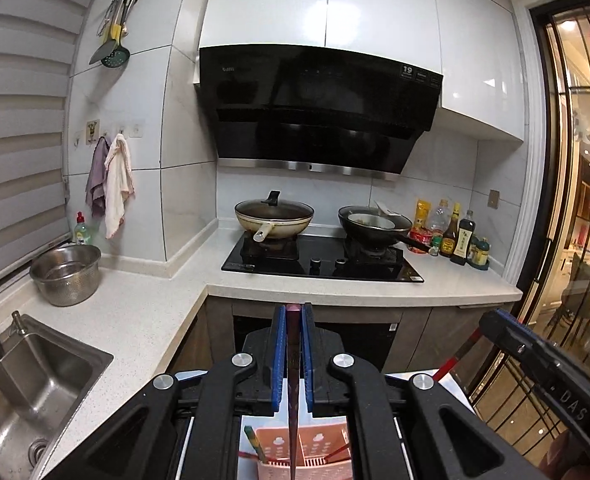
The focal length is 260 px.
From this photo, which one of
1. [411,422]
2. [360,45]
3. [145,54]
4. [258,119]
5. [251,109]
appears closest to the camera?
[411,422]

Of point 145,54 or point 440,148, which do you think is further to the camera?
point 440,148

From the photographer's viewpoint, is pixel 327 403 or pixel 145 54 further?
pixel 145 54

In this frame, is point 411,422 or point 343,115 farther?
point 343,115

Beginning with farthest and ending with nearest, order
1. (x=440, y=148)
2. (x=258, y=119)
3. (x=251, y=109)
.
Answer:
(x=440, y=148)
(x=258, y=119)
(x=251, y=109)

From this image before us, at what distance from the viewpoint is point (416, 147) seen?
3.898ft

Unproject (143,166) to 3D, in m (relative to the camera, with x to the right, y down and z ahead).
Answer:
(-0.460, -0.225, 0.662)

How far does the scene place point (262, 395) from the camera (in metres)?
0.068

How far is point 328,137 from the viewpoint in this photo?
104.9 centimetres

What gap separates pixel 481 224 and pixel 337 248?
2.793 ft

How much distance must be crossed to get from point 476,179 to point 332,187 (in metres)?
0.877

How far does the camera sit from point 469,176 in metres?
1.220

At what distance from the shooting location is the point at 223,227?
1315 millimetres

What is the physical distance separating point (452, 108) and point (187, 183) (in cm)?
105.5

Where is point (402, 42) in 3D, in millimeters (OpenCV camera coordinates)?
(397, -727, 679)

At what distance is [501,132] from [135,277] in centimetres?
157.2

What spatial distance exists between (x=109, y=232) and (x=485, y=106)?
1.452 metres

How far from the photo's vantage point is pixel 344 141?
1.059m

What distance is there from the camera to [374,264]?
1.007 m

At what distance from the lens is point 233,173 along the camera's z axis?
1.243 m

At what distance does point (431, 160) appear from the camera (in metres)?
1.205

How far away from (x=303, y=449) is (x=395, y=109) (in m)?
1.025

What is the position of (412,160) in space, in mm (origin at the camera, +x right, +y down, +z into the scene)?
(621, -421, 1209)
